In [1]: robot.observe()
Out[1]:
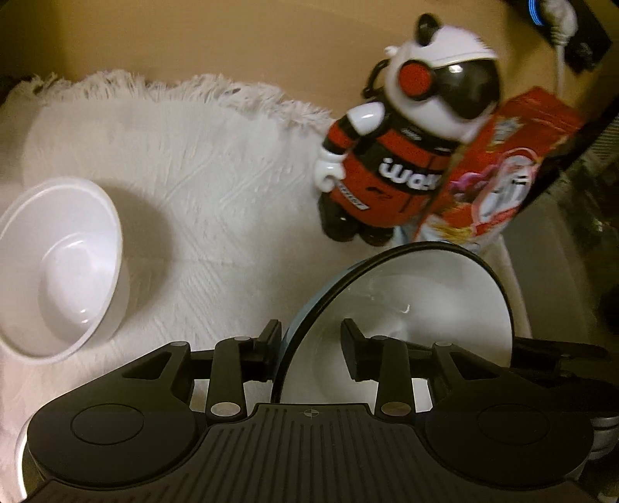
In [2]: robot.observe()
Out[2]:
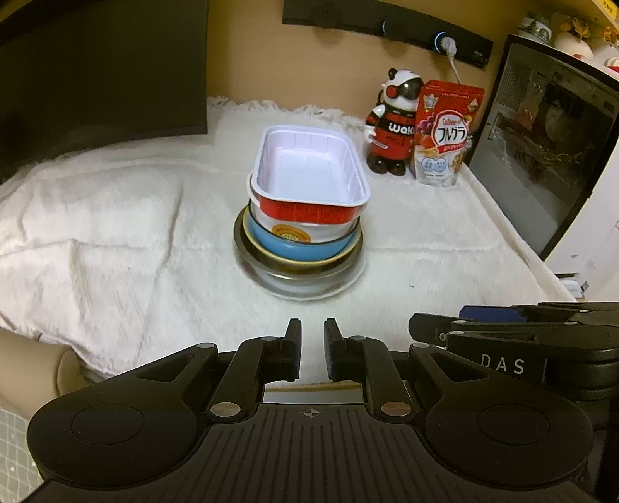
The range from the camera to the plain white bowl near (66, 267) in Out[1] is 8.2 in.
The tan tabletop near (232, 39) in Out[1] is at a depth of 8.4 in.
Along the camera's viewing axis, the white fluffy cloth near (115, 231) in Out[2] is 16.0 in out.
